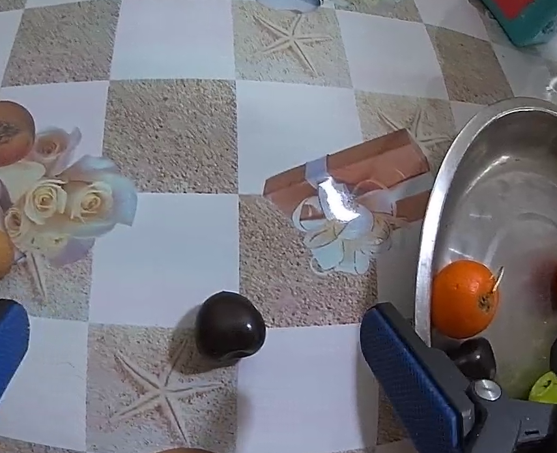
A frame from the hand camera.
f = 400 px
Looking at this photo, what's the depth of the surface at x=179, y=375? [cm] 16.1 centimeters
Looking at this photo, what's the depth of the surface at x=126, y=396? [cm] 15.4 centimeters
Looking at this photo, what's the depth of the surface at x=210, y=30? [cm] 20.3 centimeters
Looking at this photo, what's the depth of the surface at x=37, y=429? [cm] 14.0 centimeters
Looking at this photo, what's the depth of the surface at x=267, y=131? [cm] 19.4 centimeters
Looking at this photo, what's the depth of the surface at x=66, y=427? [cm] 14.4 centimeters
What's the z-distance of the surface at x=295, y=400 from the camera? [cm] 16.8 centimeters
